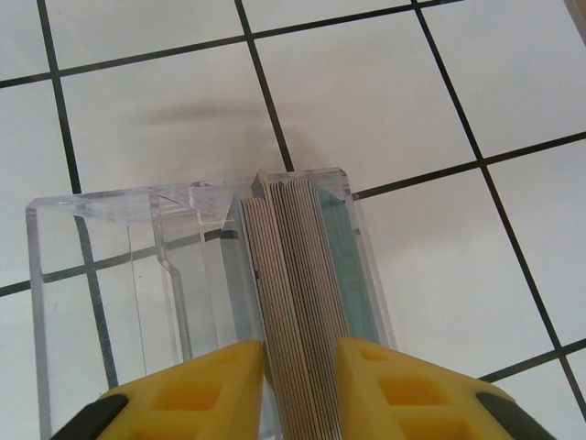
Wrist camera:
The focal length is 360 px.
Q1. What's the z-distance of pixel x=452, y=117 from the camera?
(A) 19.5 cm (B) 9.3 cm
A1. (A) 19.5 cm

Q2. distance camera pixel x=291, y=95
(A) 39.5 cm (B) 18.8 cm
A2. (B) 18.8 cm

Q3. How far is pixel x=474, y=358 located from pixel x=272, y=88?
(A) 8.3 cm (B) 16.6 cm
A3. (B) 16.6 cm

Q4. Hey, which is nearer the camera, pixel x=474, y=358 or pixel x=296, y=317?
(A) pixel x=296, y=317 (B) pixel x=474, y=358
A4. (A) pixel x=296, y=317

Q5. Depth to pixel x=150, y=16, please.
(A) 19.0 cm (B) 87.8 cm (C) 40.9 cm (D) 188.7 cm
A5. (A) 19.0 cm

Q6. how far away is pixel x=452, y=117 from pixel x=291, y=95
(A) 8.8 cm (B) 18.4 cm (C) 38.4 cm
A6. (A) 8.8 cm

